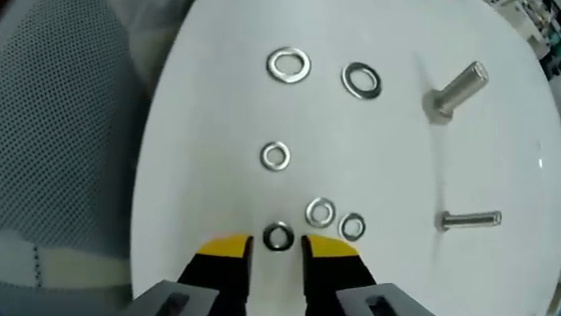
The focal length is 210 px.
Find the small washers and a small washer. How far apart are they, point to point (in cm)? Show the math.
Small washers: pixel (322, 212), depth ≈ 12.9 cm
Small washer: pixel (279, 236), depth ≈ 12.5 cm
Offset in the image plane ≈ 3.1 cm
Depth offset = 12.9 − 12.5 = 0.4 cm
Straight-line distance = √(offset in the image plane² + depth offset²) = √(3.1² + 0.4²) = 3.1 cm
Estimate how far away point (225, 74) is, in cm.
16.3
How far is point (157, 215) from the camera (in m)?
0.13
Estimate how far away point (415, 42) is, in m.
0.17
